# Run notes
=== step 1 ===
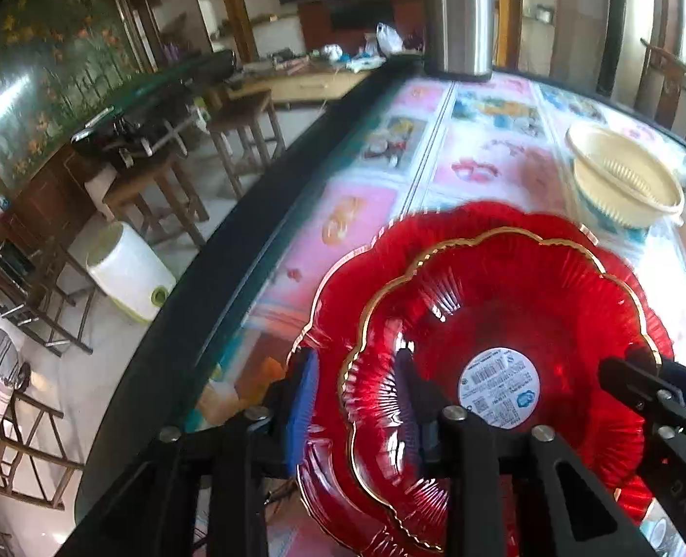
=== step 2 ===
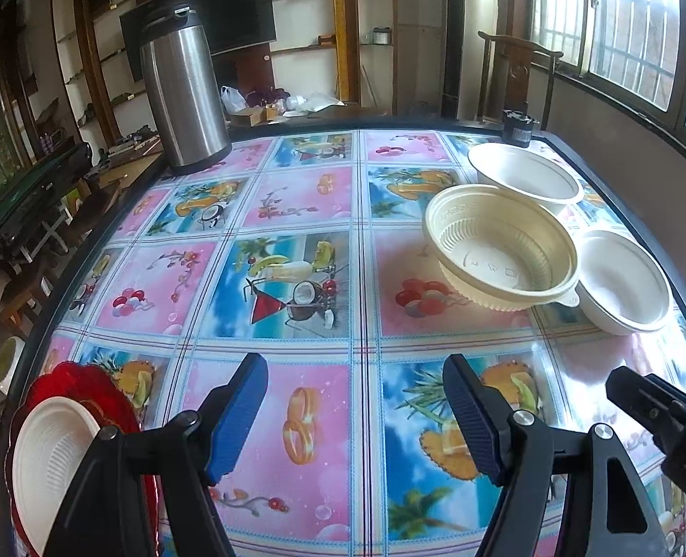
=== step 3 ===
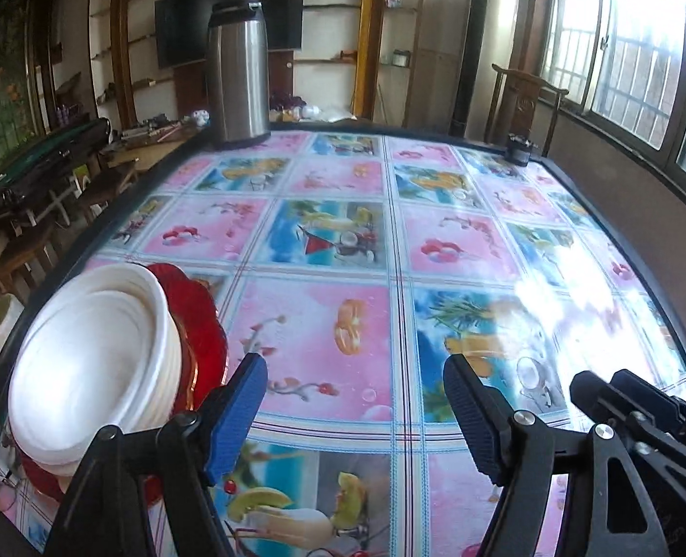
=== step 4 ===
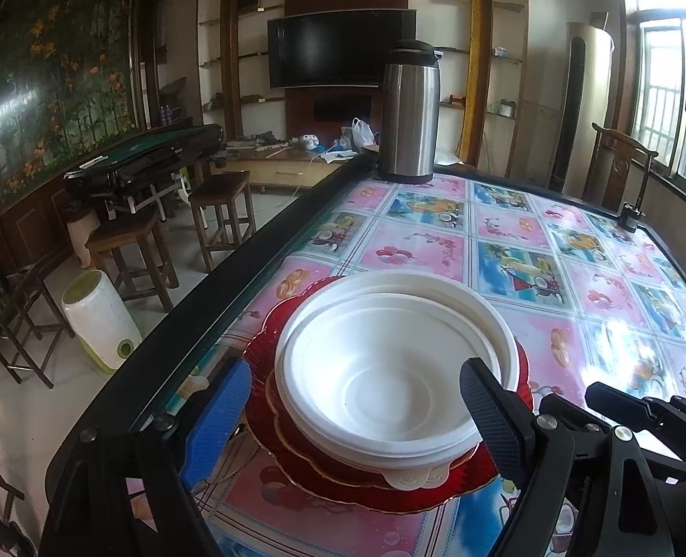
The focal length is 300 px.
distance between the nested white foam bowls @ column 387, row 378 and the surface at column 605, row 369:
24 cm
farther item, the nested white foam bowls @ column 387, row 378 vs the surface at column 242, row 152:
The surface at column 242, row 152
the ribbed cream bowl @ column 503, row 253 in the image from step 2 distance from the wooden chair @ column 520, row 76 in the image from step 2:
147 cm
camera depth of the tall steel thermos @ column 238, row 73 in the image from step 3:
43 cm
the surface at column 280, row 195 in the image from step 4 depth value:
237 cm
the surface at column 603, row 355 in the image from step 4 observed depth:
23 cm
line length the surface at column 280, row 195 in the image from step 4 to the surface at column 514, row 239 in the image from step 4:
220 cm
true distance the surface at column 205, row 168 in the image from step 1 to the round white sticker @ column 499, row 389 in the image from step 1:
211 cm
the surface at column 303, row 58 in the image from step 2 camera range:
176 cm
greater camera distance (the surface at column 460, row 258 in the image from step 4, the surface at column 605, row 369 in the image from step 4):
The surface at column 460, row 258 in the image from step 4
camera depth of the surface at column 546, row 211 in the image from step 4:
52 cm
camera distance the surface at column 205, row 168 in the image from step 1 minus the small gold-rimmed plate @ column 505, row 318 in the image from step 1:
165 cm
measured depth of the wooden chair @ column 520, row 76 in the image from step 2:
106 cm
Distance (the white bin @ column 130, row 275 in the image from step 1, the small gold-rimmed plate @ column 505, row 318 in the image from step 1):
123 cm
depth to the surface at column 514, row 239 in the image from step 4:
42 cm
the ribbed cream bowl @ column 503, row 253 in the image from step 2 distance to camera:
27 cm
